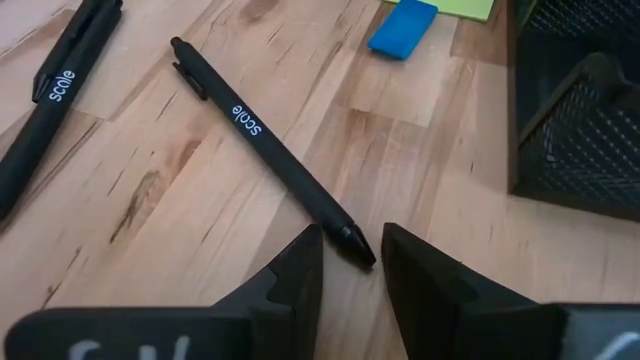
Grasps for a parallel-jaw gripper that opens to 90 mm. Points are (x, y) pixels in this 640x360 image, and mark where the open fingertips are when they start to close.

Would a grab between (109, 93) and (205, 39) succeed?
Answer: No

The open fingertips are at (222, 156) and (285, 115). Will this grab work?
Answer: Yes

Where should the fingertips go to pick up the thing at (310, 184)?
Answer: [[216, 149], [280, 109]]

